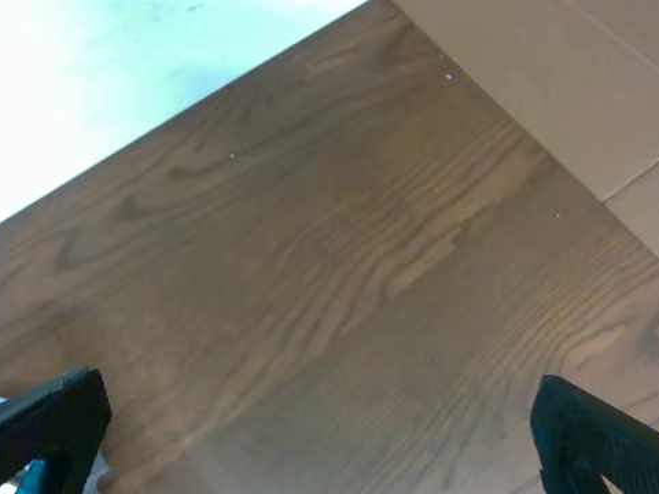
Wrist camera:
1. What's the depth to pixel (591, 183)? Give it in m.
0.547
2. What's the depth to pixel (338, 236)? Give it in m.
0.525
3. What's the depth to pixel (375, 80)? Give it in m.
0.594
4. What's the depth to pixel (573, 179)? Give it in m.
0.551
